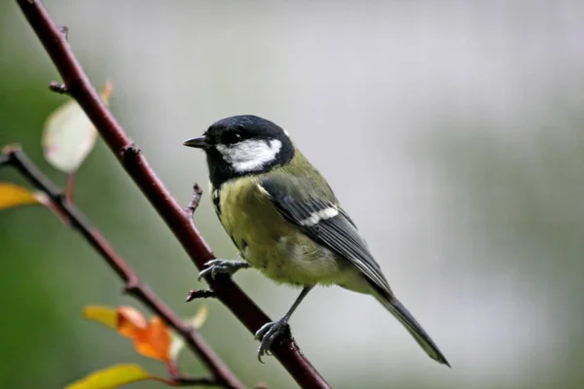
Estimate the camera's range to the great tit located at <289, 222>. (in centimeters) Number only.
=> 37.6
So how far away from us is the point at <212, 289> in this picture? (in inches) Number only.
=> 11.9
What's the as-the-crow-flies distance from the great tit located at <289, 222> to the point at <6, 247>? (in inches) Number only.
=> 6.9
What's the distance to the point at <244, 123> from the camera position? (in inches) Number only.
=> 15.1
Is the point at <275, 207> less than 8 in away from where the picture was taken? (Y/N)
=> N
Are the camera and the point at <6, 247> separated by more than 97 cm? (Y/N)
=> N
